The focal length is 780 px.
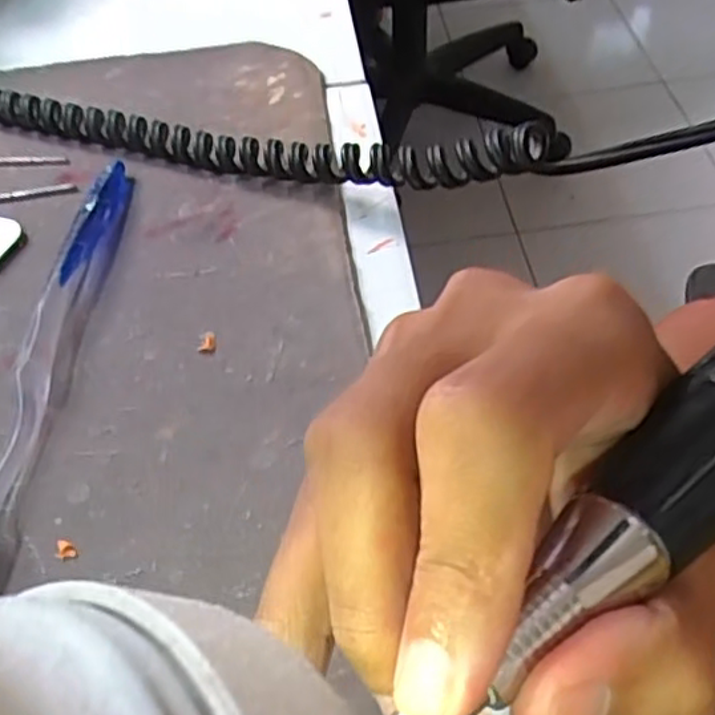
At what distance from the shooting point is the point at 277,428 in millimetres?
228

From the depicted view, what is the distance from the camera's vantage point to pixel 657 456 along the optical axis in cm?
13.6

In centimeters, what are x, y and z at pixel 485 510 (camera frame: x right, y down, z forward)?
(1.8, 2.2, 11.0)

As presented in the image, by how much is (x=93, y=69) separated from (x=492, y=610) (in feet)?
1.100

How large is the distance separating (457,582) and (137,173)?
246 millimetres

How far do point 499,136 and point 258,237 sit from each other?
8.9 centimetres

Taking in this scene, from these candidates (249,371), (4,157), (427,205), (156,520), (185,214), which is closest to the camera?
(156,520)

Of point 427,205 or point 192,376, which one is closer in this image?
point 192,376

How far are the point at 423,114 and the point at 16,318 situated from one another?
1279mm

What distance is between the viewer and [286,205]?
291 mm

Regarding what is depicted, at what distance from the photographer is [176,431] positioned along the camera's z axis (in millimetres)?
229

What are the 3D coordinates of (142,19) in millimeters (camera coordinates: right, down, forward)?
(-137, -213, 505)

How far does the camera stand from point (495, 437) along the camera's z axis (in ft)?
0.361

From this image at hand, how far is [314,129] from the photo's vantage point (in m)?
0.328

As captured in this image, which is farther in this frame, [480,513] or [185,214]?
[185,214]

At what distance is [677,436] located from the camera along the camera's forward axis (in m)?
0.137

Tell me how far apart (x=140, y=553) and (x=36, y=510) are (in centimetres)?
3.4

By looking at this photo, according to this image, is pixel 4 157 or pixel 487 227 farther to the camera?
pixel 487 227

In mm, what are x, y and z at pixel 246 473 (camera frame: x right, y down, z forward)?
(-31, 33, 218)

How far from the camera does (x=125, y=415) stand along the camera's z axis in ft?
0.763

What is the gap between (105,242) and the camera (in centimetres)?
27.8

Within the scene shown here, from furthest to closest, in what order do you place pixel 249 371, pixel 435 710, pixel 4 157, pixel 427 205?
pixel 427 205, pixel 4 157, pixel 249 371, pixel 435 710

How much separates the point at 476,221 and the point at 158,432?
1.178m
